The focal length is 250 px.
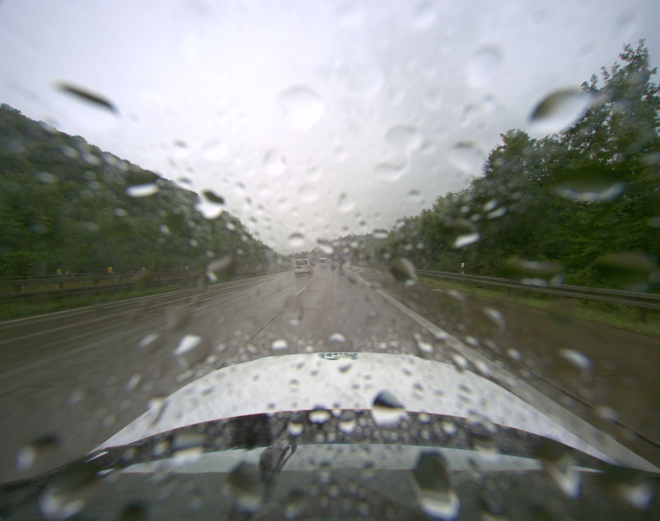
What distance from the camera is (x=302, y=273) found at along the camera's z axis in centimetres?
2726

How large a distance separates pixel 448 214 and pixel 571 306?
17417 mm

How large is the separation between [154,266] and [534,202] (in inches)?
2255

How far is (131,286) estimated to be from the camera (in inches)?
510

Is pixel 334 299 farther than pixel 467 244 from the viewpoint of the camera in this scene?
No

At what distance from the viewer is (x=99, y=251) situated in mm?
35885

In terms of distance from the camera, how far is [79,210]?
4611cm

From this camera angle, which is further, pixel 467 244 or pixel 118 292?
pixel 467 244

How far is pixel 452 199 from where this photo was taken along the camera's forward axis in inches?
901

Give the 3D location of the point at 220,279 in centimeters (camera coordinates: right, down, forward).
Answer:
(-1032, 184, 2223)

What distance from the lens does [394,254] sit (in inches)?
1801

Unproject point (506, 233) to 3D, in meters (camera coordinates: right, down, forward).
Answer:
(11.08, -1.65, 15.91)

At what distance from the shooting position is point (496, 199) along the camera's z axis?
16.0 m

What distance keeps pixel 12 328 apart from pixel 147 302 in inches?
218

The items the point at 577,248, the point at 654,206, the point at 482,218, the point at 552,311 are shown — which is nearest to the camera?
the point at 552,311

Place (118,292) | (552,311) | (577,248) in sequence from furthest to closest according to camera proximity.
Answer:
(118,292) > (577,248) > (552,311)

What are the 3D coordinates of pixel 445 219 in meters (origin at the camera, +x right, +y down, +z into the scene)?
(9.86, -3.46, 21.96)

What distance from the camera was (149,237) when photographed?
4860 centimetres

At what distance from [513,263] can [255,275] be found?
2719 centimetres

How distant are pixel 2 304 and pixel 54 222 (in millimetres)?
38315

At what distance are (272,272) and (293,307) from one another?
32711 mm

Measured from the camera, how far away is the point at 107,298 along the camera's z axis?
11172 mm

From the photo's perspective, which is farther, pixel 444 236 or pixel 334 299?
pixel 444 236
